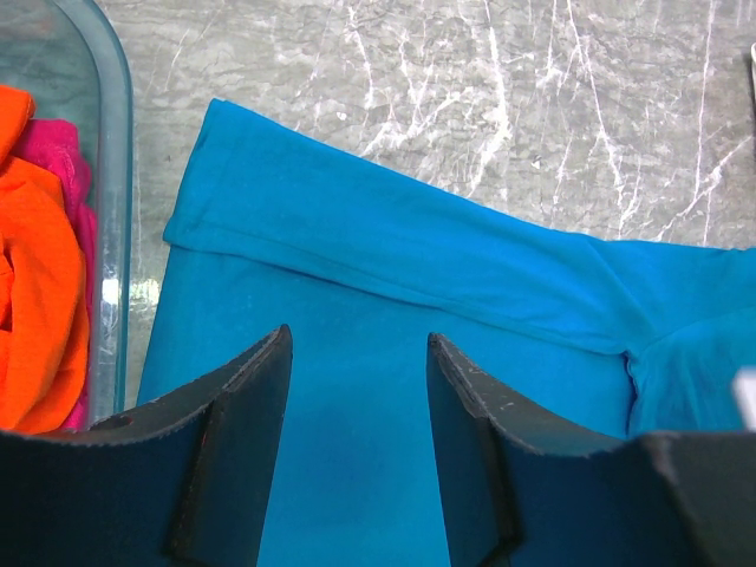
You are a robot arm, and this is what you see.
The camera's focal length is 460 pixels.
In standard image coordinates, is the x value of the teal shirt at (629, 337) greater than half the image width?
yes
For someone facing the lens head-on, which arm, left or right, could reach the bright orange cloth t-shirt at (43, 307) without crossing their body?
right
